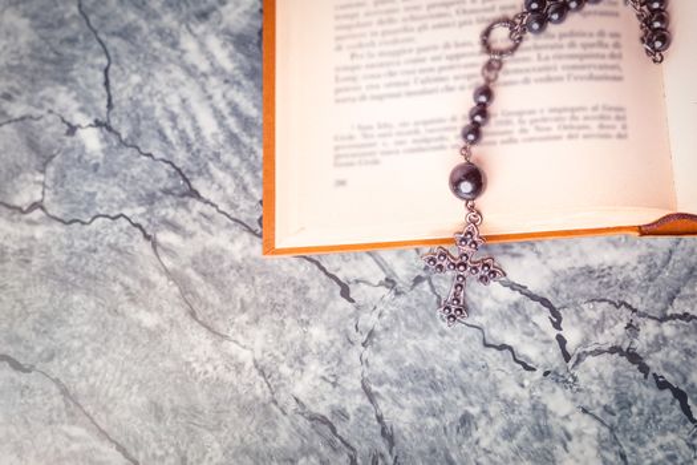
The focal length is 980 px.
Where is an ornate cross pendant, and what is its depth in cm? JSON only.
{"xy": [464, 266], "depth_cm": 33.8}
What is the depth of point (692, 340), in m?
0.339
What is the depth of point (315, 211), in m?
0.344
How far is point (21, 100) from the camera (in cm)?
37.1
